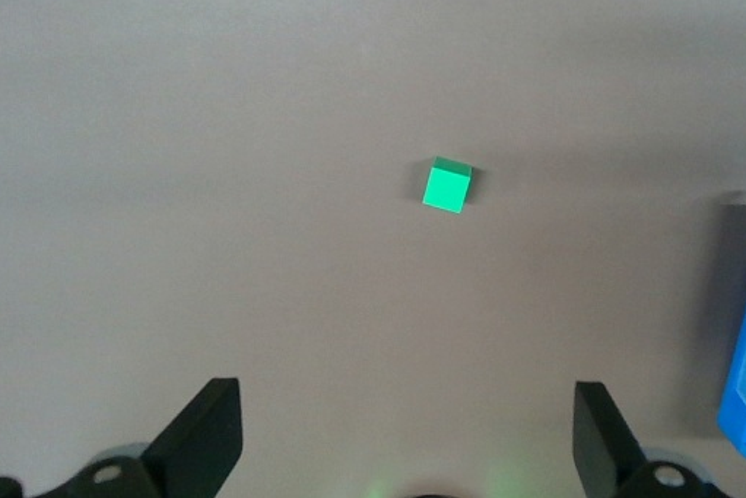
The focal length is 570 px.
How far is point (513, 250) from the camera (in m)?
0.545
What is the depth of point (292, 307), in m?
0.587
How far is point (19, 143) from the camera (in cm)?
54.7
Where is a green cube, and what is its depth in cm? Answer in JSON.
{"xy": [447, 186], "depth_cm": 49.4}
